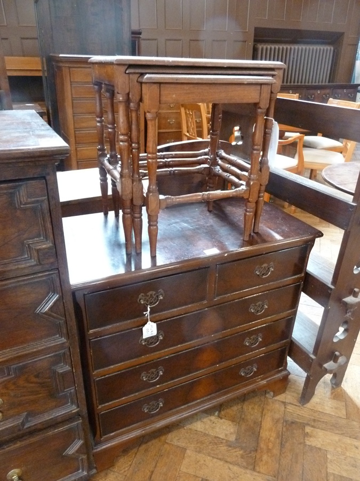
Actual length of the long drawer at pixel (192, 326), please. A rough figure will do.
=> around 66 centimeters
In the real world, how wide is the white price tag at pixel (149, 326)? A rough figure will do.
=> 4 centimeters
Please, the length of the white price tag at pixel (149, 326)? A rough figure will do.
=> That's around 9 centimeters.
